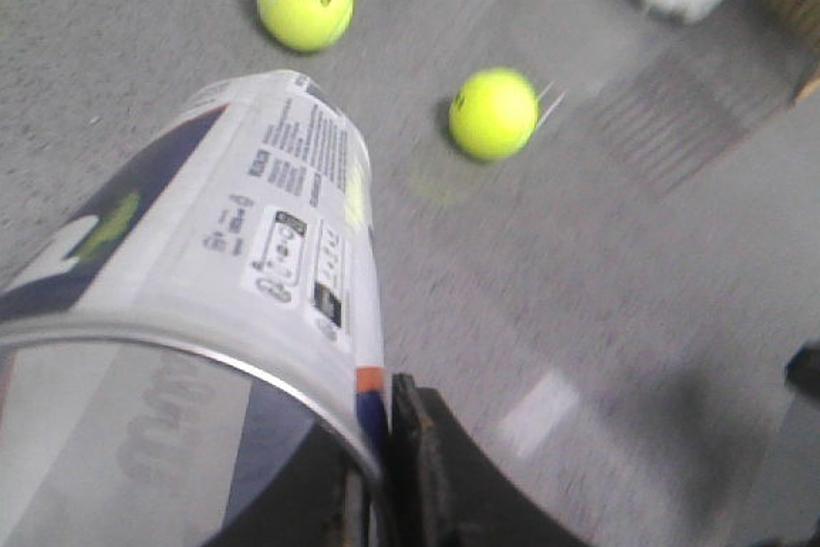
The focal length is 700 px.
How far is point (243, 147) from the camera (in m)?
0.141
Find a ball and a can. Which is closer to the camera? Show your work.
Ball: at (306, 4), depth ≈ 44.6 cm
Can: at (115, 409), depth ≈ 14.9 cm
Depths: 14.9 < 44.6
Closer to the camera: can
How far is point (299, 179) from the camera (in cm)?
13.9
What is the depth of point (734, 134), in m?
0.774
